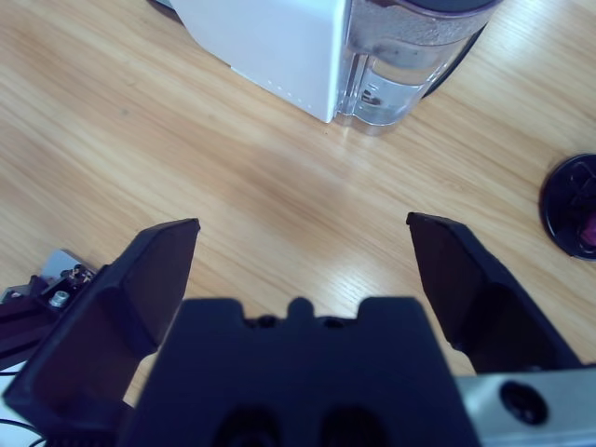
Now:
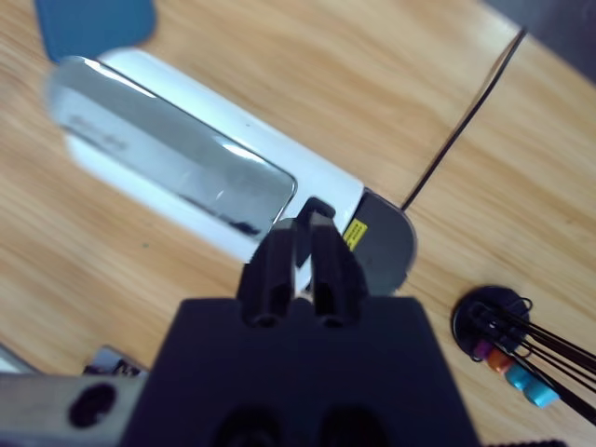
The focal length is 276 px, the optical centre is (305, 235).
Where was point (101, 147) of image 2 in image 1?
out of view
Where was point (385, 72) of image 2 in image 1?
out of view
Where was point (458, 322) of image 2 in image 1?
[551, 207]
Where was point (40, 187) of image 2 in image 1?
[13, 54]
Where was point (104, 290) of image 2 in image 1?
[69, 173]
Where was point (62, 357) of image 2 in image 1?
[8, 269]
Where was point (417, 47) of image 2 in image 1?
out of view
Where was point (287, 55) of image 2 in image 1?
out of view
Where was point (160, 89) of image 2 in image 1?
out of view
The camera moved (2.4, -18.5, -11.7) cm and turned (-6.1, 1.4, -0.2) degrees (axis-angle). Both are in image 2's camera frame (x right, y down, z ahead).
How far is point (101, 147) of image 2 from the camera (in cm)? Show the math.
In image 1: out of view, so can't triangulate
Depth by eye ≈ 17.5 cm
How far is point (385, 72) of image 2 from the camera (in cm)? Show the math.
In image 1: out of view, so can't triangulate
Depth by eye ≈ 36.9 cm
